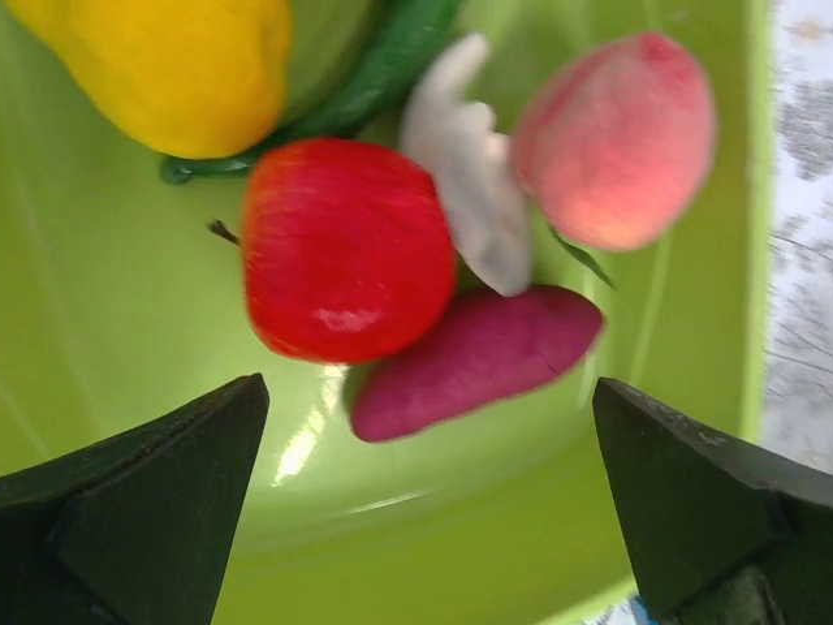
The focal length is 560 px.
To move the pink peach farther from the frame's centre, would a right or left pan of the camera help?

left

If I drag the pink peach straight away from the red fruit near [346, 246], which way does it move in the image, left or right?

right

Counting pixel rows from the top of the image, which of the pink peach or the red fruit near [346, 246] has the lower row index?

the pink peach

